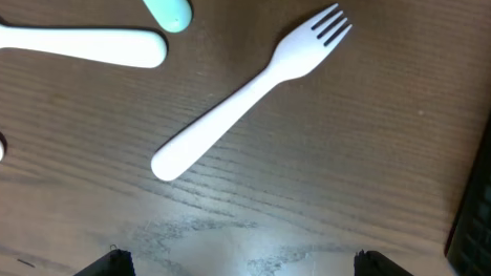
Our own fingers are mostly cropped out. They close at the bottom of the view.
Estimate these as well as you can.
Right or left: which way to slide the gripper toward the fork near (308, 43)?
Right
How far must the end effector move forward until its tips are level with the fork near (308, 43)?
14.3 cm
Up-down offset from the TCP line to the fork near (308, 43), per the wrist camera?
Up: 3.9 cm
